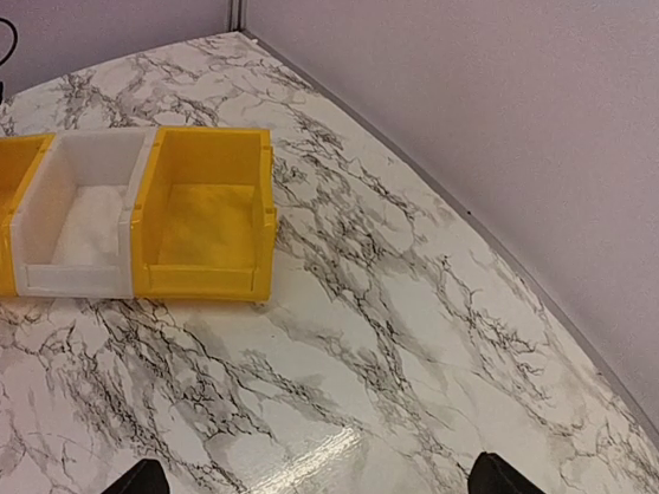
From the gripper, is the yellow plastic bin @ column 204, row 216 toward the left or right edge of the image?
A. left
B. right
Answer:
A
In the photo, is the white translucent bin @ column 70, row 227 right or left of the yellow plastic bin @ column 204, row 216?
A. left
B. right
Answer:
A
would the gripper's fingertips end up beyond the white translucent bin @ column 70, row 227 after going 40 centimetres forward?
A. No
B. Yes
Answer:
B
